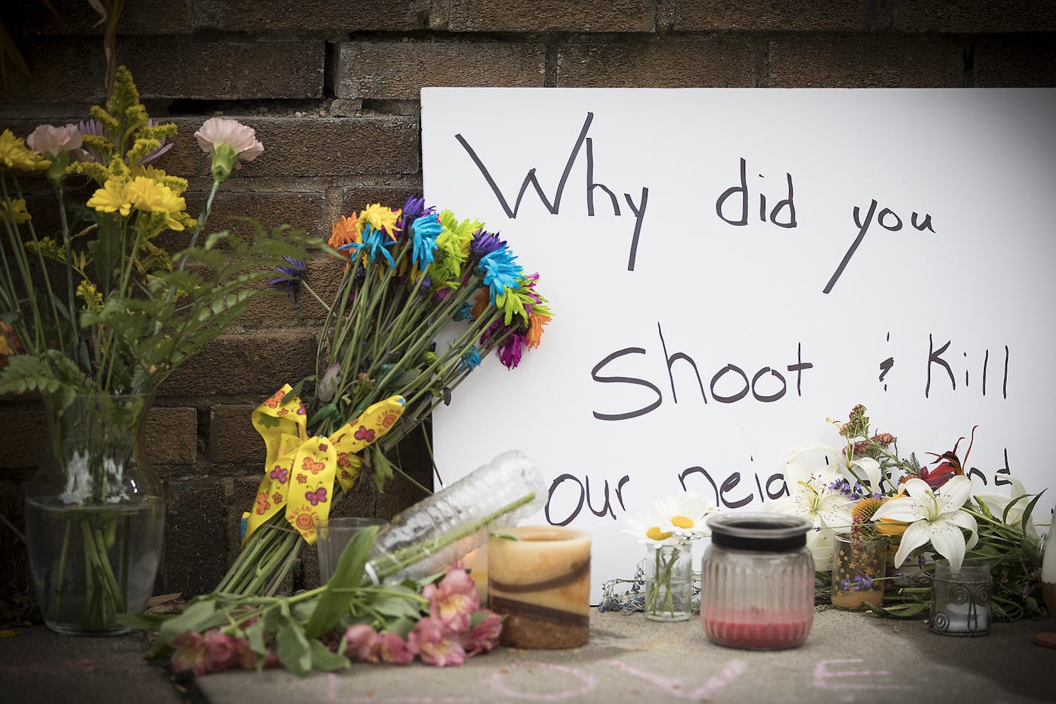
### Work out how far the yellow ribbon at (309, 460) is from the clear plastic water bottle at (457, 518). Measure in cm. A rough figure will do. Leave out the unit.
14

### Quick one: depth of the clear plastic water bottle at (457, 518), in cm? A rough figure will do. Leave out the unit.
127

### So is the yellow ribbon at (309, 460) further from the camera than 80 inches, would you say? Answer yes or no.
No.

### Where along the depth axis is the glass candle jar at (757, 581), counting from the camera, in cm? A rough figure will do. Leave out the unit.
123

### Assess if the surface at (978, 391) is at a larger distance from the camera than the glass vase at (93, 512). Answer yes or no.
Yes.

